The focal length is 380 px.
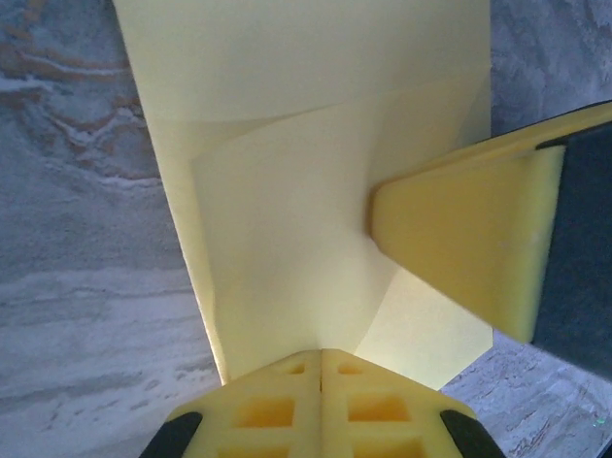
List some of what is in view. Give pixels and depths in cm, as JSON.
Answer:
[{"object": "paper", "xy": [288, 238], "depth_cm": 8.1}]

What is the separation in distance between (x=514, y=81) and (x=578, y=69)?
0.146 ft

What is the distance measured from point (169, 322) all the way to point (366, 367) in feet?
0.133

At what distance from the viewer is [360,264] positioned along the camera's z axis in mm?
94

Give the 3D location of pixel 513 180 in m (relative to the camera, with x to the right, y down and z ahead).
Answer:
(0.035, -0.008, 0.063)

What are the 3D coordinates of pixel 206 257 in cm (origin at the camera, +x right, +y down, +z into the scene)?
(-1.9, 0.5, 7.2)

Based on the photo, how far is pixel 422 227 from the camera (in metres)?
0.079

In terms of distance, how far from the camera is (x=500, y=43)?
110mm

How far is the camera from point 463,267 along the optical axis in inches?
2.86

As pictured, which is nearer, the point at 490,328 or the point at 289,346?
the point at 289,346

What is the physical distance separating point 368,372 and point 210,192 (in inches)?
1.86

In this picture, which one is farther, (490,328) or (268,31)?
(490,328)

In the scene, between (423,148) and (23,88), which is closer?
(23,88)

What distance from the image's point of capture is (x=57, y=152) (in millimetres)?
56

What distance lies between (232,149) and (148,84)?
17 mm

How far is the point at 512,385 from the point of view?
0.534 ft

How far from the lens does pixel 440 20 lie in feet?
0.309

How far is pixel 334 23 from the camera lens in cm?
7.7
